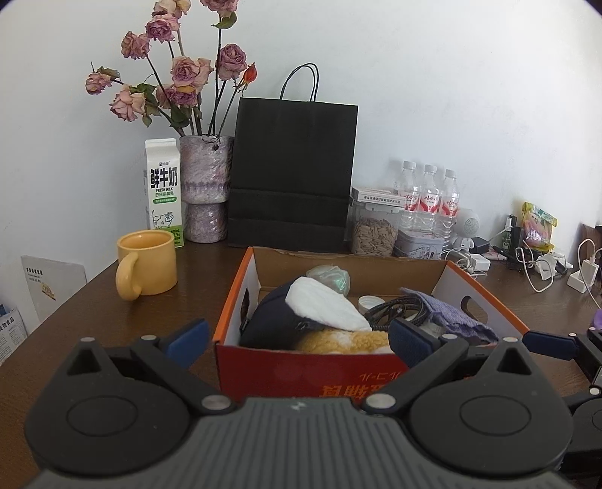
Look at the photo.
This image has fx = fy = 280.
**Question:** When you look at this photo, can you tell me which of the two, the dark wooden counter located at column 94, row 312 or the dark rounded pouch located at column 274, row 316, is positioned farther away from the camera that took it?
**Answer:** The dark wooden counter

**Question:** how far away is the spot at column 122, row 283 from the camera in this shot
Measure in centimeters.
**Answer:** 31.6 cm

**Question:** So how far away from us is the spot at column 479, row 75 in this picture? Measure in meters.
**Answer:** 0.576 m

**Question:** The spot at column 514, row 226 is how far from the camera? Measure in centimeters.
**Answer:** 69.3 cm

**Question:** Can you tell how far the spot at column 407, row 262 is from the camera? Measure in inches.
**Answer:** 16.9 in

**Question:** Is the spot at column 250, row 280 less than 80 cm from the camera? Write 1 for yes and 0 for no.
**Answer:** 1

